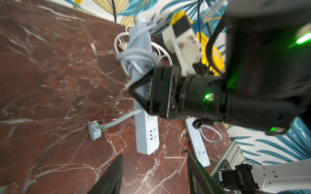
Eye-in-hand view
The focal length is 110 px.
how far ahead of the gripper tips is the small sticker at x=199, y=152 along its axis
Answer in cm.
21.7 cm.
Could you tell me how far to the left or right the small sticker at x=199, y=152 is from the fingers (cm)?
Right 17.0 cm.
